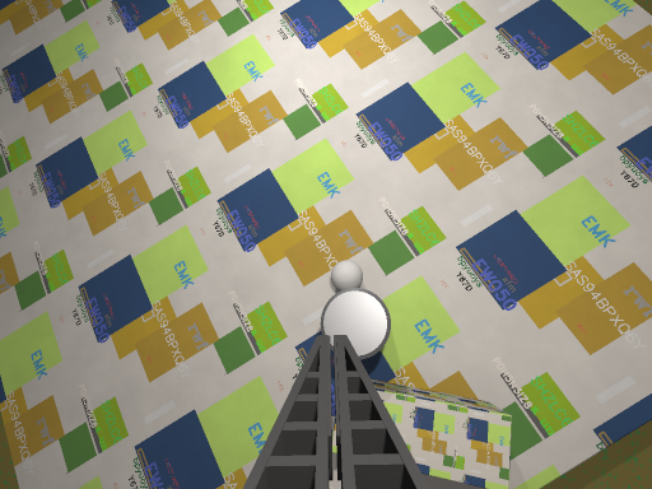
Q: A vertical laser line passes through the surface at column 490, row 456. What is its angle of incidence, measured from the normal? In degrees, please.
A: Roughly 0 deg.
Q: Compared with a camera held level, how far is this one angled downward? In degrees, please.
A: Roughly 73 deg.
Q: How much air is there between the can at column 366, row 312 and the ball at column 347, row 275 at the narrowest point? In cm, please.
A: Roughly 0.8 cm.
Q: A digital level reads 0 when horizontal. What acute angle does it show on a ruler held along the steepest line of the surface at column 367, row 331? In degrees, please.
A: Roughly 0 deg.
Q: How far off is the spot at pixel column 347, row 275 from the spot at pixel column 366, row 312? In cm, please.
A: Roughly 8.8 cm.
